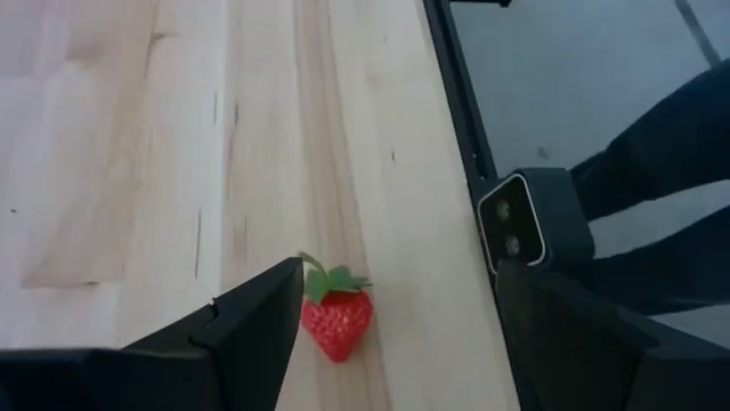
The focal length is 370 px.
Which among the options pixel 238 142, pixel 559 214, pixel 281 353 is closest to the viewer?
pixel 281 353

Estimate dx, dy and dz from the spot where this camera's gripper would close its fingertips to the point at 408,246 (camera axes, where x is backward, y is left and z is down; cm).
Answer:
(-9.0, -1.2, 0.1)

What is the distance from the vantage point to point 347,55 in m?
0.241

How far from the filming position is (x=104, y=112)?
208 mm

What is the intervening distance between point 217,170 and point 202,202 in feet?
0.065

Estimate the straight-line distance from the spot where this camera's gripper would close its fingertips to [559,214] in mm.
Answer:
88

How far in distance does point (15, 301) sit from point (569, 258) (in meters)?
0.245

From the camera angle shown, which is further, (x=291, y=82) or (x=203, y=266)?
(x=291, y=82)

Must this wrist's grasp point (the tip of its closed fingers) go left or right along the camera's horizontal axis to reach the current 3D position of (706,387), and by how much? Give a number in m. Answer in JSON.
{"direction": "right", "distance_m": 0.034}

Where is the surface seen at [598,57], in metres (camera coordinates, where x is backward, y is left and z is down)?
(-1.422, -0.895, -0.590)

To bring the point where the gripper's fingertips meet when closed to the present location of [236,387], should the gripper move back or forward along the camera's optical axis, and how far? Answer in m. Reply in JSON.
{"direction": "back", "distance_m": 0.045}

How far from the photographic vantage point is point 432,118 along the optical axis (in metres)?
0.231

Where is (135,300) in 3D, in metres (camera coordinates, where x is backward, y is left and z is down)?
(-0.173, 0.110, 0.043)

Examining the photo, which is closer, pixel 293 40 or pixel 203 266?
pixel 203 266

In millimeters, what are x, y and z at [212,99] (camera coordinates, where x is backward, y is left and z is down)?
(-220, 93, -65)

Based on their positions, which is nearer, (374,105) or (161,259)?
(161,259)

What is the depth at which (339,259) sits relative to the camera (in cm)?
19.2

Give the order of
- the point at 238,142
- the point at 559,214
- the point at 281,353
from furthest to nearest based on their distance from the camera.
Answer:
the point at 238,142, the point at 559,214, the point at 281,353

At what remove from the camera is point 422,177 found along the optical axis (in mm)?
215

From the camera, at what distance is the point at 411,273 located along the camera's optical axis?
19.4 cm

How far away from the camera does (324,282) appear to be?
176mm

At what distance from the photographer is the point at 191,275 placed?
0.591 ft

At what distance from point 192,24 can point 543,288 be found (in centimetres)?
26.1

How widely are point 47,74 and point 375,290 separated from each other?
226 mm

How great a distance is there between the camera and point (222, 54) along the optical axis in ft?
0.766

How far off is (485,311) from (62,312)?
0.202 m

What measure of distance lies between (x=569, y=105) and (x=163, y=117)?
1.412 meters
